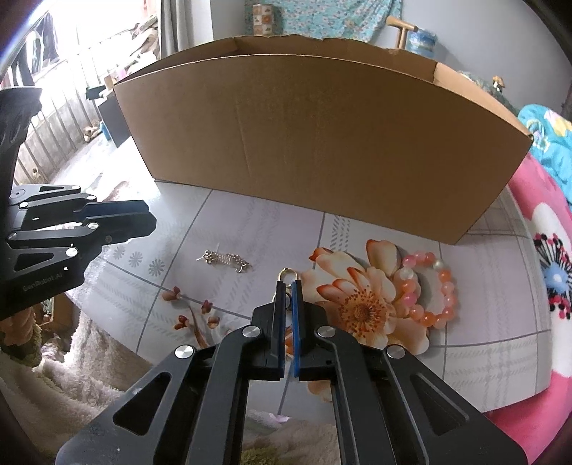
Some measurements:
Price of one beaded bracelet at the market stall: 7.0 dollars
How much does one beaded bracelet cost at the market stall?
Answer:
7.0 dollars
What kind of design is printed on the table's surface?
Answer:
It has a grid of lines with large orange and cream flowers.
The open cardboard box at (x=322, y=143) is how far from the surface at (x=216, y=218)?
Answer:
9.9 cm
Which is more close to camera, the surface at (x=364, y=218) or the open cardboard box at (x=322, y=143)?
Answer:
the open cardboard box at (x=322, y=143)
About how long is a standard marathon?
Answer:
About 42.2 kilometres
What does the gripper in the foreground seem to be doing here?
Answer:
Picking up a small metal item
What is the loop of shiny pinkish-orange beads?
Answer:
A beaded bracelet
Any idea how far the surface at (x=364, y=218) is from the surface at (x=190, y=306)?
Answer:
13.5 cm
